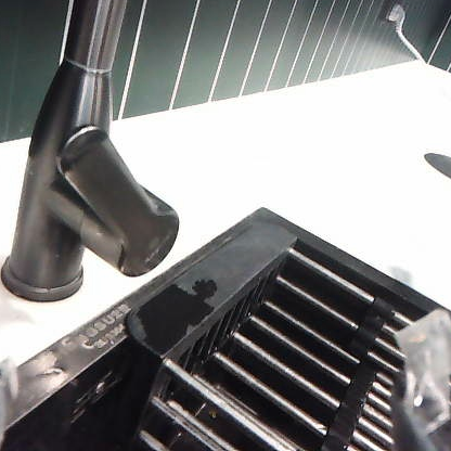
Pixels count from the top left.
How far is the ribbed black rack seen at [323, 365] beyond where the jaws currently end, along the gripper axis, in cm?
23.3

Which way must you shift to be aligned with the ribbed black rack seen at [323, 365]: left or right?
right

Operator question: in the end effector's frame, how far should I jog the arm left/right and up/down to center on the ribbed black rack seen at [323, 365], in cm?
right 7.4; down 25.5

